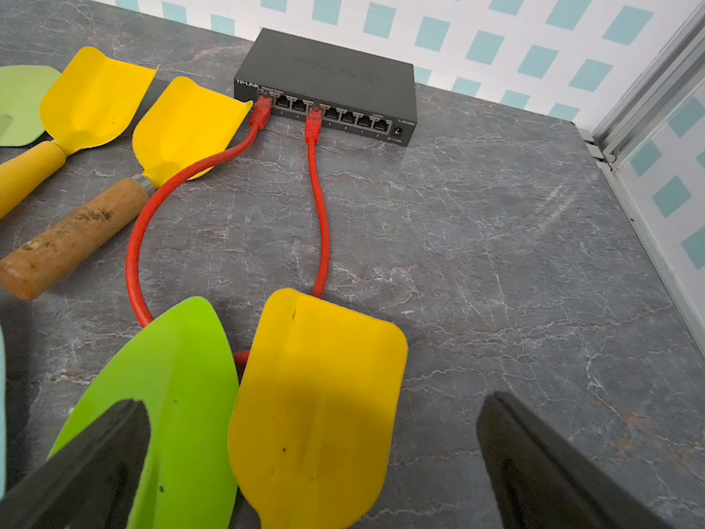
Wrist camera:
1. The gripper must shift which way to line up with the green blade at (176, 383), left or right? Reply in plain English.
Relative to the gripper, the green blade at (176, 383) is on the left.
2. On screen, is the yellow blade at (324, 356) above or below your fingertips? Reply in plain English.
In the camera image, the yellow blade at (324, 356) is above the fingertips.
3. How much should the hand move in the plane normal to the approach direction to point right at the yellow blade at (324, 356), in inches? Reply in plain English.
To center the yellow blade at (324, 356) on the tool axis, the gripper moves 0.2 in right and 1.9 in down.
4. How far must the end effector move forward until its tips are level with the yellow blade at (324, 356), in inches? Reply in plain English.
The approach-axis offset between the TCP and the yellow blade at (324, 356) is 2.7 in.
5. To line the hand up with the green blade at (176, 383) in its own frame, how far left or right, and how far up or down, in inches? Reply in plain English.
The sideways and vertical offset from the gripper's axis to the green blade at (176, 383) is 2.5 in left and 1.8 in down.
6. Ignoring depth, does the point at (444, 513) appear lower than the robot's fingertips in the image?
Yes.
